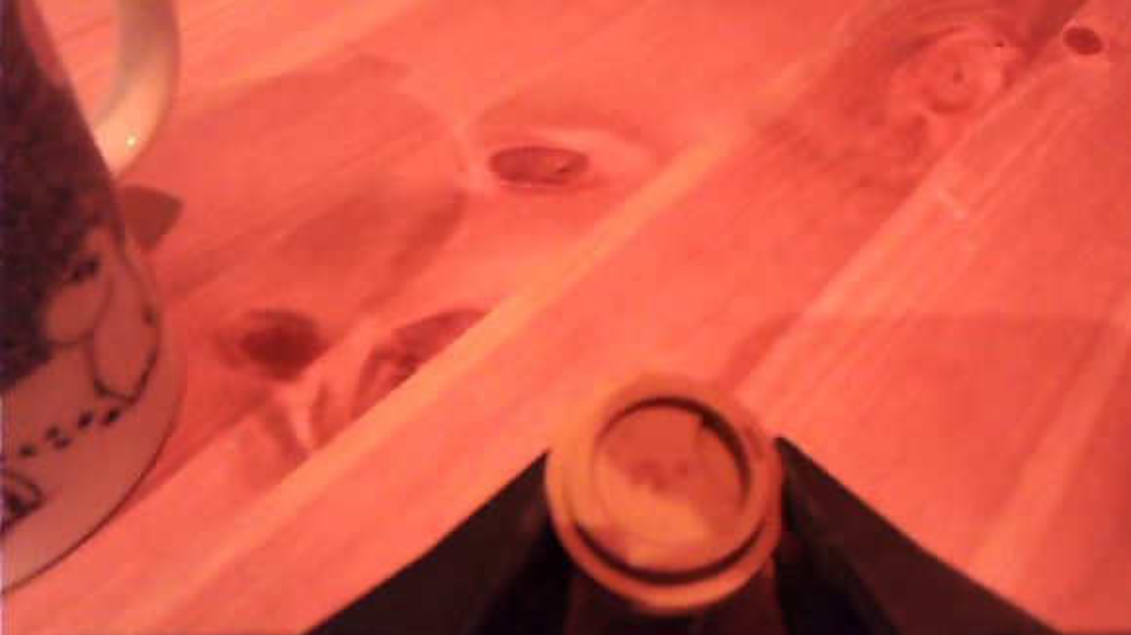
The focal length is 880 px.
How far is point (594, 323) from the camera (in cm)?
16.8
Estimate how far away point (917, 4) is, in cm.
24.6
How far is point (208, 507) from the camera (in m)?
0.141
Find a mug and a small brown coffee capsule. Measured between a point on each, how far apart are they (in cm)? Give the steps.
Mug: pixel (88, 352), depth ≈ 12.3 cm
Small brown coffee capsule: pixel (661, 471), depth ≈ 10.9 cm
Difference across the image ≈ 8.0 cm
Depth difference = 12.3 - 10.9 = 1.4 cm
Distance = sqrt(difference across the image^2 + depth difference^2) = sqrt(8.0^2 + 1.4^2) = 8.1 cm
